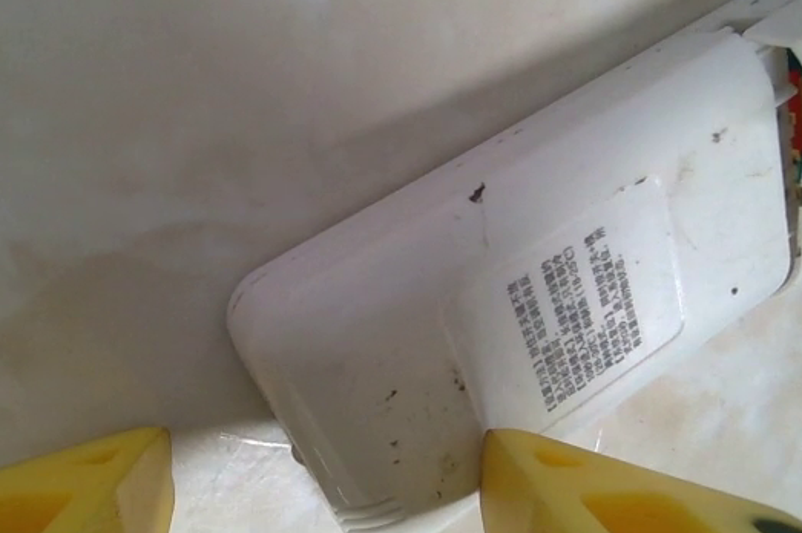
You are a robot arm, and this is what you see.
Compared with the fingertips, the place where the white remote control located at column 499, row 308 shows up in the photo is higher.
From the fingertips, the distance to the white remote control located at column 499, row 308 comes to 4 centimeters.
